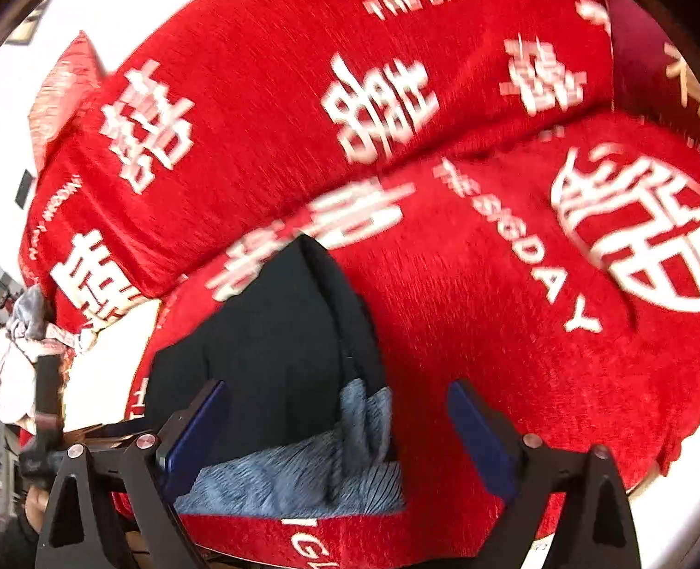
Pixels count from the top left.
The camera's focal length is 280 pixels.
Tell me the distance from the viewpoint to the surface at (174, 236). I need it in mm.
508
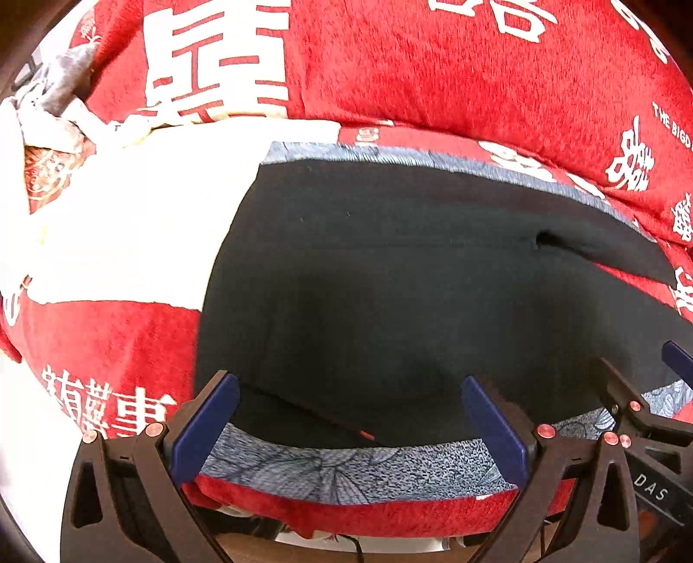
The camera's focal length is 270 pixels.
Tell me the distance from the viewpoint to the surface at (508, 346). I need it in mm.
163
